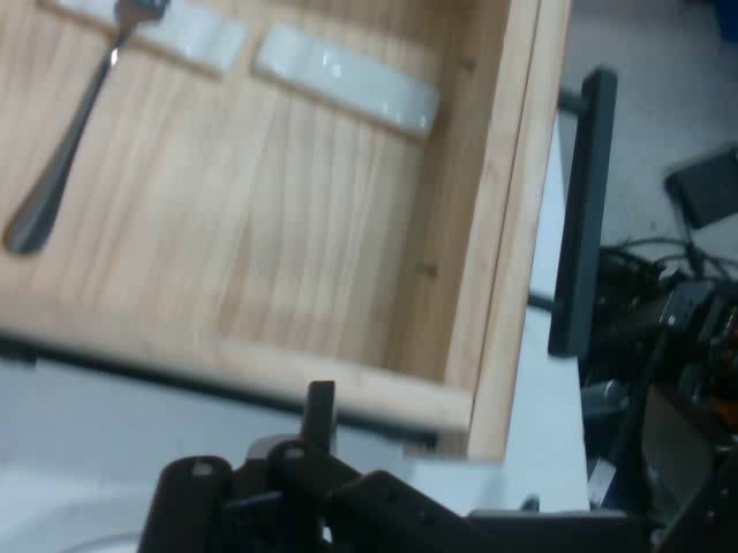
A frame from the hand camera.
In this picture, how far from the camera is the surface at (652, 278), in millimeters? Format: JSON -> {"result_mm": 863}
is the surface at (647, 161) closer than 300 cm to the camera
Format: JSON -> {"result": true}
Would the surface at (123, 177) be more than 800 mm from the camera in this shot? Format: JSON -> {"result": false}
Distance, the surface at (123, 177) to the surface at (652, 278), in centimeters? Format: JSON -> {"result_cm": 67.6}
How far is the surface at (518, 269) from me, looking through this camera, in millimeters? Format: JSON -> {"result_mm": 329}
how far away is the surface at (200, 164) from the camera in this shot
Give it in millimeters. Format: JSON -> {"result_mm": 406}
